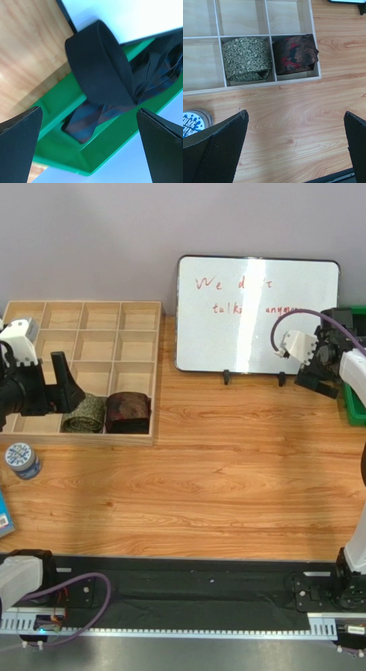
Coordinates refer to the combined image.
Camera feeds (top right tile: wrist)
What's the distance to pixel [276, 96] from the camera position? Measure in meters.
0.429 meters.
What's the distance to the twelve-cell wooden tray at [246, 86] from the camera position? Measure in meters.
0.369 meters.
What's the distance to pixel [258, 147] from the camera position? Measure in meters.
0.416 meters.
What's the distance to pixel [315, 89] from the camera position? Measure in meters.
0.447 meters.
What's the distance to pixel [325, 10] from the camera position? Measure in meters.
0.463 meters.
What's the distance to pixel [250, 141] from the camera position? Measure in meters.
0.414 meters.
